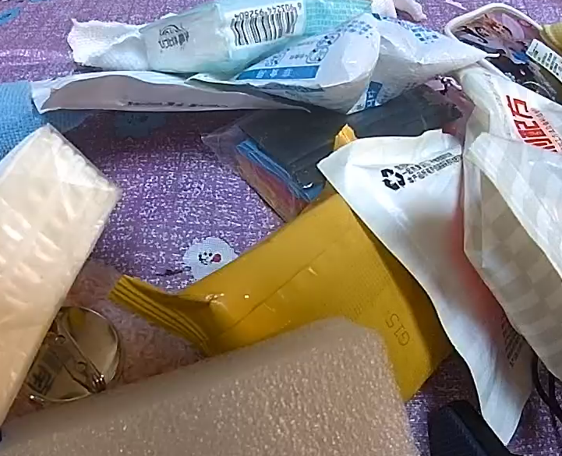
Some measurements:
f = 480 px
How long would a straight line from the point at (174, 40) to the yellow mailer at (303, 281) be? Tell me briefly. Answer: Estimated: 9.7 centimeters.
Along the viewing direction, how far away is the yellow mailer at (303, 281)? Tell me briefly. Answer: Looks like 9.5 centimeters.
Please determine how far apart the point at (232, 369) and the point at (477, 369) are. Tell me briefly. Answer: Roughly 5.8 centimeters in a straight line.
